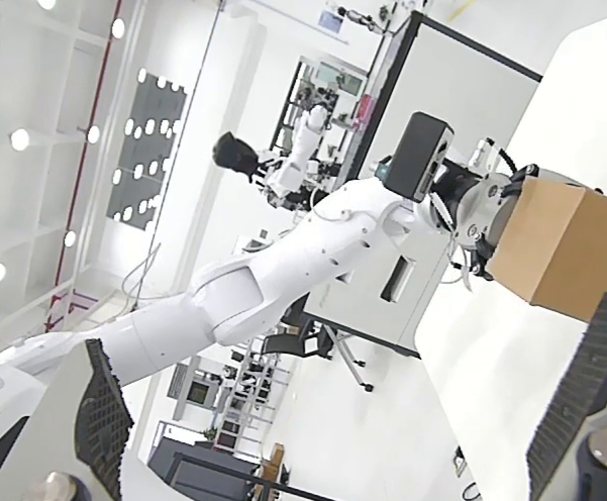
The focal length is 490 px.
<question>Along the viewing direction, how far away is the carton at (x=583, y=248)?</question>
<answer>0.30 meters</answer>
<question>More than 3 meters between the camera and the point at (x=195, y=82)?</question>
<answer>Yes</answer>
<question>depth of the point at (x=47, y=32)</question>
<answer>5.20 meters</answer>
